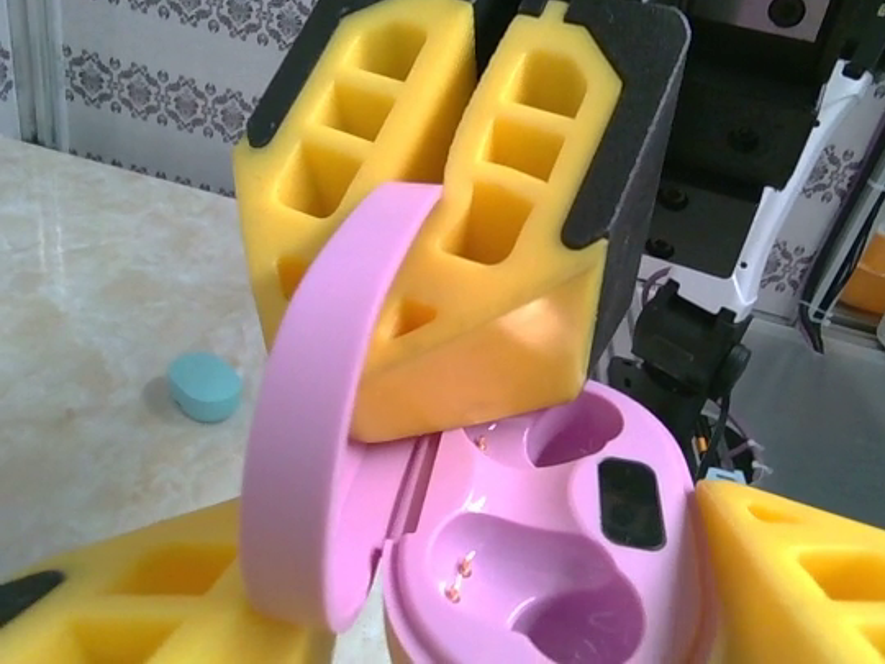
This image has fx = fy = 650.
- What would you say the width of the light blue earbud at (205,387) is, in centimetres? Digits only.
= 4.7
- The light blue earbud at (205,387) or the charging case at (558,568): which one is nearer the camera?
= charging case
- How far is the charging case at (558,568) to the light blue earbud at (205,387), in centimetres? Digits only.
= 44.5
